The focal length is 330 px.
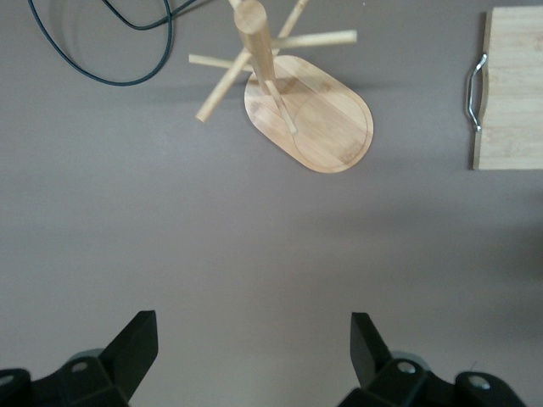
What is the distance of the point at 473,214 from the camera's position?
0.550 metres

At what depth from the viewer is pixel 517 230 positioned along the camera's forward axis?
0.552 metres

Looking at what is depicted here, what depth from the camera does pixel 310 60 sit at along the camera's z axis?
0.518m

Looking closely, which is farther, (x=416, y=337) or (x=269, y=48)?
(x=416, y=337)

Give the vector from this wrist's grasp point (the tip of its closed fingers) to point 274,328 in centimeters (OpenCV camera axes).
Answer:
(1.1, 15.8, 43.1)

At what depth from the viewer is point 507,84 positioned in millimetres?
499

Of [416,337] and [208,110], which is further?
[416,337]

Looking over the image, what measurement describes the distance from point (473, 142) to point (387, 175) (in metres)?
0.147

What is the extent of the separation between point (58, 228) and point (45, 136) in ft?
0.525

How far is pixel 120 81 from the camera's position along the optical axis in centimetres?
53.2

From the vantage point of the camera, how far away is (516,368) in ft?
1.948

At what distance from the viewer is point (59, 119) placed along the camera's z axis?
21.44 inches

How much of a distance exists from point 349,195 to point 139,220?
362 mm

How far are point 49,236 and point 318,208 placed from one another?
477 millimetres

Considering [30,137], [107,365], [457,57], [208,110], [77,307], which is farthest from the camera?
[77,307]

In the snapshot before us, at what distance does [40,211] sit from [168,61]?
34.4 cm

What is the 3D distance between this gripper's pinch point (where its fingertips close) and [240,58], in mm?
233

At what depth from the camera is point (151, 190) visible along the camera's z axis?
0.560 metres

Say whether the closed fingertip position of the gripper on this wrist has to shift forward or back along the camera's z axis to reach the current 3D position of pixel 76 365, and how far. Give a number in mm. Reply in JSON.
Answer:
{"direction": "back", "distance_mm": 60}

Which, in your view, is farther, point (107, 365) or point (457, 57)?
point (457, 57)

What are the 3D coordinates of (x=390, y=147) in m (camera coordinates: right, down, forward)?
(0.190, -0.098, 0.536)

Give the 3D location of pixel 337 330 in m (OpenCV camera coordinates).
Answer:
(0.114, 0.222, 0.592)

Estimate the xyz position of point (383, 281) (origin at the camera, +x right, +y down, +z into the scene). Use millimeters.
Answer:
(192, 131, 574)

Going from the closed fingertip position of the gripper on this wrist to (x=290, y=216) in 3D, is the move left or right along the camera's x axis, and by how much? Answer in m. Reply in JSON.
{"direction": "right", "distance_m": 0.038}

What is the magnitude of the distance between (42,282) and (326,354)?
0.534 metres

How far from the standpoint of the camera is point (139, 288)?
59.0 centimetres

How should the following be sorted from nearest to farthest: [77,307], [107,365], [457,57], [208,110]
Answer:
1. [107,365]
2. [208,110]
3. [457,57]
4. [77,307]
